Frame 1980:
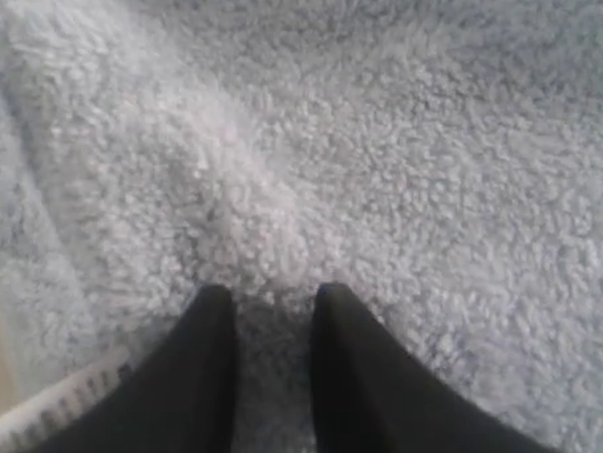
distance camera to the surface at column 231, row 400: 0.121 m.
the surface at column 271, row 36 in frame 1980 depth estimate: 0.145 m.
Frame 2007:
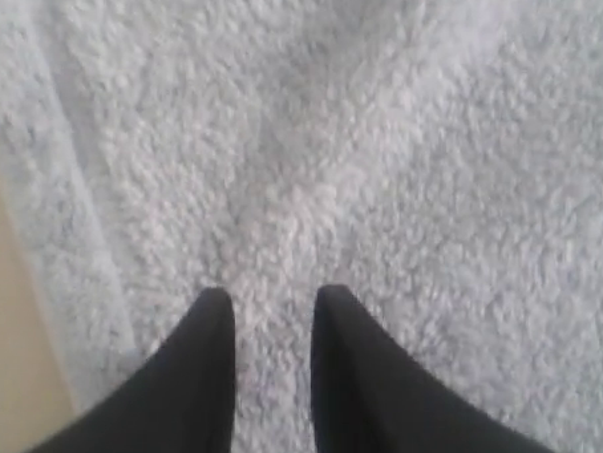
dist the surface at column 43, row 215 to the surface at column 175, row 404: 0.087 m.
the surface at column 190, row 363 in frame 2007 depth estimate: 0.087 m.
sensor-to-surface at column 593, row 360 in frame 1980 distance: 0.135 m.
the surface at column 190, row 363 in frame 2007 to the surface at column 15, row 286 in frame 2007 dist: 0.080 m.
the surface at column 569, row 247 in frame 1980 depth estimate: 0.138 m.
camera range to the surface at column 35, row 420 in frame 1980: 0.122 m.
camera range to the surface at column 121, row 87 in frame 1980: 0.134 m.
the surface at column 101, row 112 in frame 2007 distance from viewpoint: 0.149 m.
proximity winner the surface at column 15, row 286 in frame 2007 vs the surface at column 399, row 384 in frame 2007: The surface at column 399, row 384 in frame 2007.
